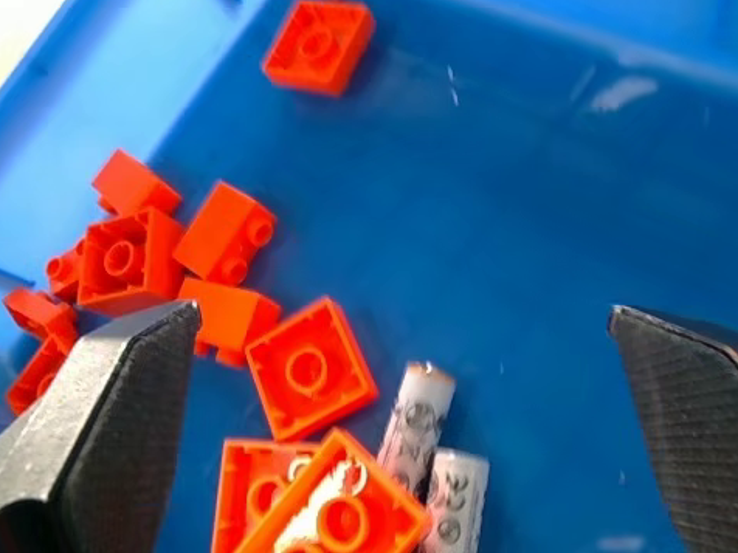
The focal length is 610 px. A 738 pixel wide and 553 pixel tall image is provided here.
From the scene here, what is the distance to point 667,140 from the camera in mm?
173

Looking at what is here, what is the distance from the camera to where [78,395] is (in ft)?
0.22

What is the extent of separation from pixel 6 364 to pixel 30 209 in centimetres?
6.4

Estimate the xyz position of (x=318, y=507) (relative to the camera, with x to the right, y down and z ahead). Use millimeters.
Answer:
(-12, 56, 148)

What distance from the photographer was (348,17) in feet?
0.71

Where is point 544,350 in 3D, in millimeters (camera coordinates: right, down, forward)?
(46, 20, 167)

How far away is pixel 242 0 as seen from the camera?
24.7 centimetres

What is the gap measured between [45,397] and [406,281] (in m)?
0.13

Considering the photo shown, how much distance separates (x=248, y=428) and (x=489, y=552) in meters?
0.08

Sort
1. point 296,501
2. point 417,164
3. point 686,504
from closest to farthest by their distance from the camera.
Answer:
point 686,504, point 296,501, point 417,164

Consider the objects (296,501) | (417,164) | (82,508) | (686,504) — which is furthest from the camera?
(417,164)

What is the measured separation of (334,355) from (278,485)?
1.57 inches

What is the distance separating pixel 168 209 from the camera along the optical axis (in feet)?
0.75

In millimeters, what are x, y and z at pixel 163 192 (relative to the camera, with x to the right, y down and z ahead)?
(-77, -32, 225)

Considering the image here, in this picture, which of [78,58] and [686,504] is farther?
[78,58]

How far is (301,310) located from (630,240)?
0.322 ft

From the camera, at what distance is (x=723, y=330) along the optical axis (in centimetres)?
8.4

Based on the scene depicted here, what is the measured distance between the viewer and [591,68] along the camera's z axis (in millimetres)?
188

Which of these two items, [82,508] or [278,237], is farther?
[278,237]

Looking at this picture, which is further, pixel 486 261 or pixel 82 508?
pixel 486 261

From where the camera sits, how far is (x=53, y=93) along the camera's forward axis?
21.9 cm

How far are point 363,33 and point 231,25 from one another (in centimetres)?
6.7

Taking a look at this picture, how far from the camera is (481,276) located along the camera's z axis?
0.18m
